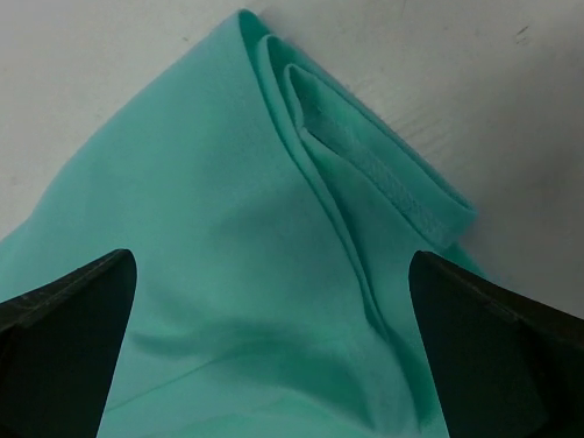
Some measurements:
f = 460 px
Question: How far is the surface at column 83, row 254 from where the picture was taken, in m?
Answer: 0.224 metres

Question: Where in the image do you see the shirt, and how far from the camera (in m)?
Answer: column 204, row 211, 0.201 metres

